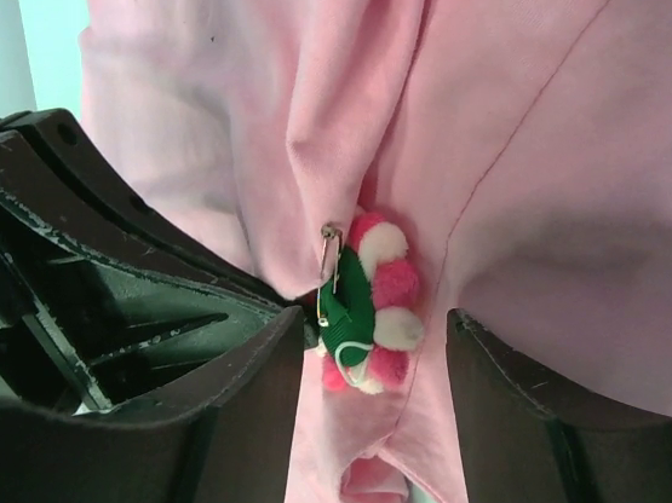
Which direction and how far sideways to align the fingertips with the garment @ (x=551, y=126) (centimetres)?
Right by 4 centimetres.
